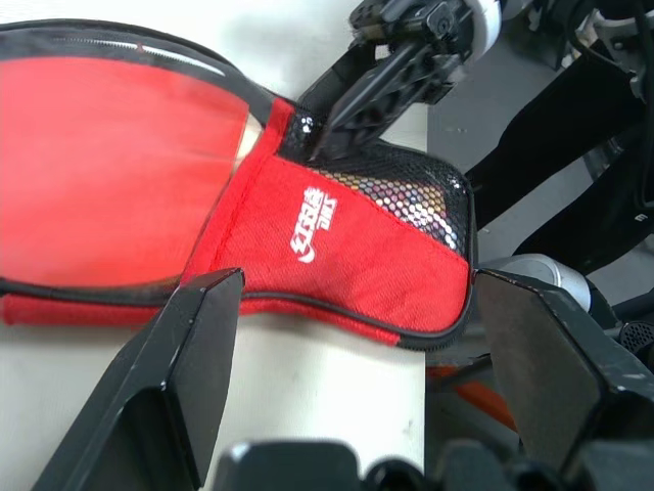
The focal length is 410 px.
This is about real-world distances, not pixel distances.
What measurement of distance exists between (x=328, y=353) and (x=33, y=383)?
0.352ft

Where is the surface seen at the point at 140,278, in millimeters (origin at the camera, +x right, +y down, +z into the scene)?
(-67, 11, 144)

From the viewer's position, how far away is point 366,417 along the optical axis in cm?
16.1

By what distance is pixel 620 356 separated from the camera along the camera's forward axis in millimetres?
63

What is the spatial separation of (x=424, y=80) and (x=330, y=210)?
0.270 feet

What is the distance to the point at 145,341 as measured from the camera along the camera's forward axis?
0.066 metres

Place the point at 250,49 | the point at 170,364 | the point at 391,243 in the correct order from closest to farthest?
the point at 170,364, the point at 391,243, the point at 250,49

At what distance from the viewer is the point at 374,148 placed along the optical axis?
0.213m

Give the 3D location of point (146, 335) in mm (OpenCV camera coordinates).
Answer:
(-31, 15, 68)

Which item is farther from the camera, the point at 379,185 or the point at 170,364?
the point at 379,185

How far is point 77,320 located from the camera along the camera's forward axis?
0.136m

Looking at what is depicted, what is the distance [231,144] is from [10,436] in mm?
142

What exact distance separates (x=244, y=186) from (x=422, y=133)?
15.0cm

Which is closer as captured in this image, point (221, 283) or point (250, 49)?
point (221, 283)

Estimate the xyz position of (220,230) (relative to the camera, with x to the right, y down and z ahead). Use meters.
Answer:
(-0.042, -0.007, 0.159)

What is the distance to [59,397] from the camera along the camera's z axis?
0.447ft

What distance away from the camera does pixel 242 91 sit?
21.5cm

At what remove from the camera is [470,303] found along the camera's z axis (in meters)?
0.184

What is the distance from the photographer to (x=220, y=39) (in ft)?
0.932

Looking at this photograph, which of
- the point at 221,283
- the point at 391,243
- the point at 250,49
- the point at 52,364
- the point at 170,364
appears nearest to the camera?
the point at 170,364

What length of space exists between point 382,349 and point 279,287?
56mm

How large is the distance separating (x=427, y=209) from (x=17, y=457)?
0.616 feet

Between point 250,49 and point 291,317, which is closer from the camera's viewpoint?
point 291,317
